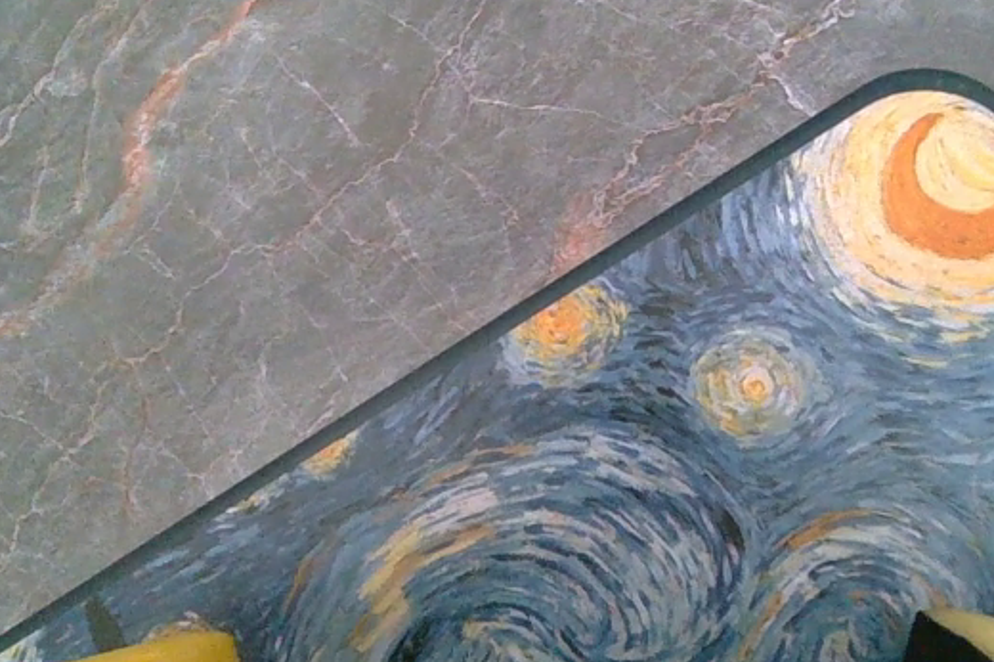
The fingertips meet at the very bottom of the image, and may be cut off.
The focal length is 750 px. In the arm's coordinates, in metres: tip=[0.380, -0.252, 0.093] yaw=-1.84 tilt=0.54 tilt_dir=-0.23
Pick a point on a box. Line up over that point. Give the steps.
Box: at (723, 486)
Going straight down, the gripper lands at: (571, 640)
Gap right in the image ≈ 0.021 m
Gap up in the image ≈ 0.019 m
Image right, in the arm's axes = (cos(yaw), sin(yaw)) = (cos(-1.84), sin(-1.84)) = (-0.266, -0.964)
Image up, in the arm's axes = (-sin(yaw), cos(yaw)) = (0.964, -0.266)
Move = gap right × image right + gap up × image up = 0.021 × (-0.266, -0.964) + 0.019 × (0.964, -0.266) = (0.013, -0.025) m
Goal = tip + move = (0.380, -0.252) + (0.013, -0.025) = (0.393, -0.277) m
Length of the move = √(0.013² + (-0.025)²) = 0.028 m
Lined up before moving (within 0.02 m)? 0.028 ≥ 0.02, so no
